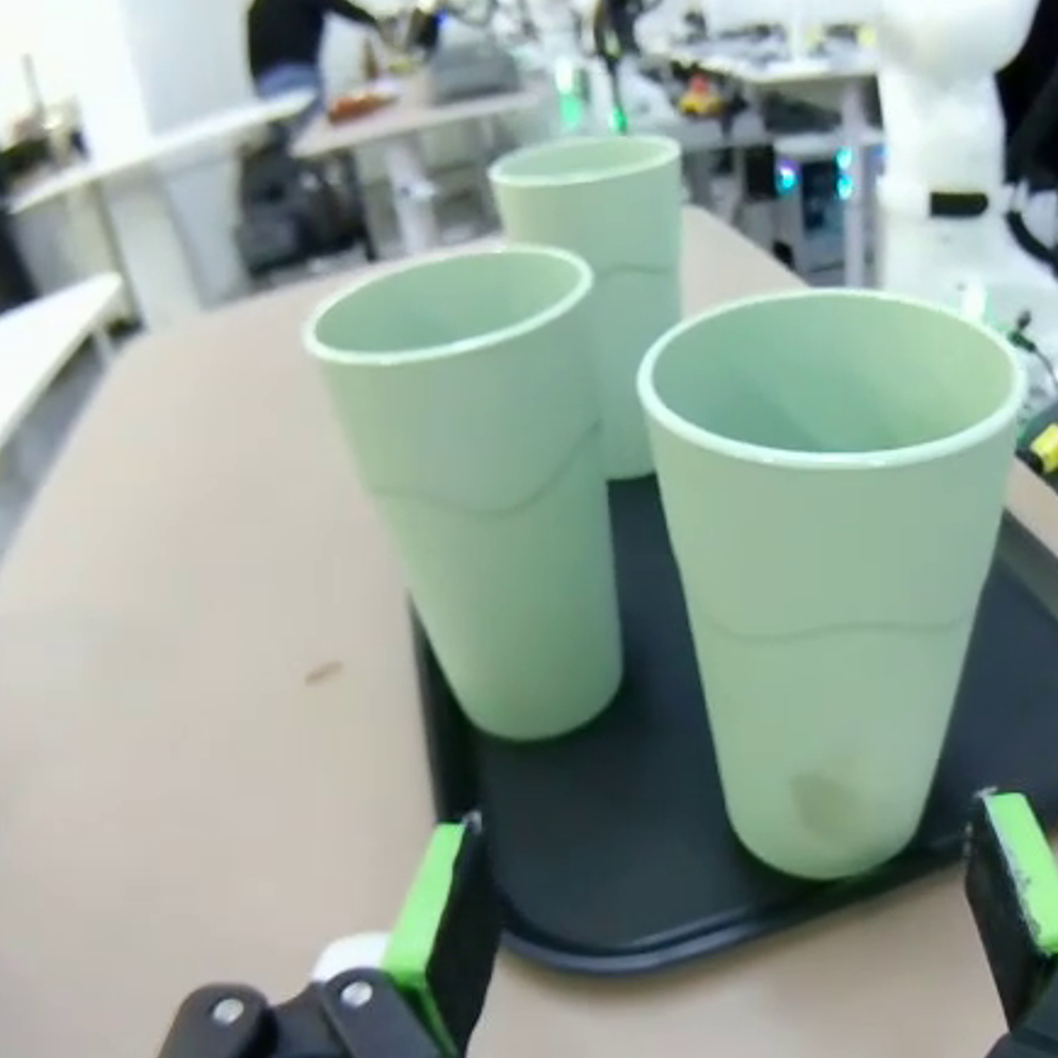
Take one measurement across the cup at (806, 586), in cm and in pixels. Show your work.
True size ≈ 7.2 cm
Opposite edges: (690, 610), (992, 548)
Apparent size = √((992 - 690)² + (610 - 548)²) = 308 px
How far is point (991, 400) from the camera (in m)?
0.198
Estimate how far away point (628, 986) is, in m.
0.240
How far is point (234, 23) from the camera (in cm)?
354.1
